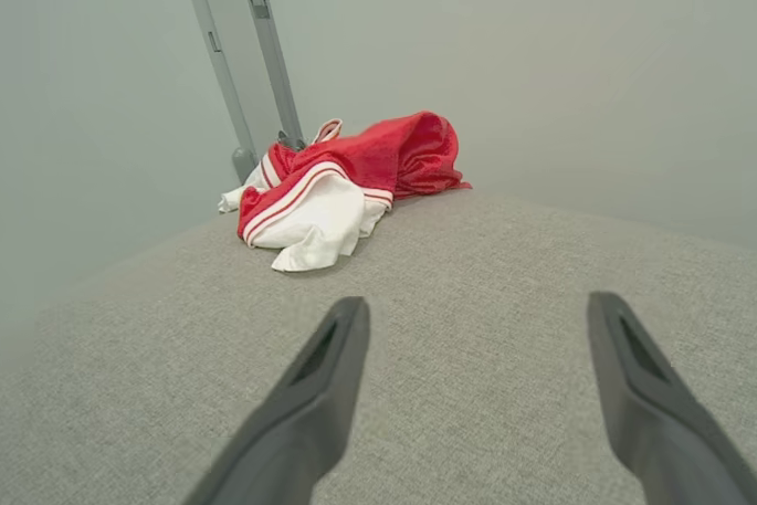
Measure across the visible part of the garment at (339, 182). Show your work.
True span ≈ 20.8 cm
Edges: (243, 241), (445, 119)
Apparent span = √((445 - 243)² + (241 - 119)²) = 236 px
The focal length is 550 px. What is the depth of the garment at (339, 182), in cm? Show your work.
Distance from the camera = focal length · true span / apparent span = 550 · 20.8 / 236 = 48.5 cm
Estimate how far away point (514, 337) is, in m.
0.299
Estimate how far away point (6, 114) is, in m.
0.770
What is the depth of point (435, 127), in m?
0.500
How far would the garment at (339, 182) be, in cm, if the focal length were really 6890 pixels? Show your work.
Distance from the camera = focal length · true span / apparent span = 6890 · 20.8 / 236 = 607.3 cm
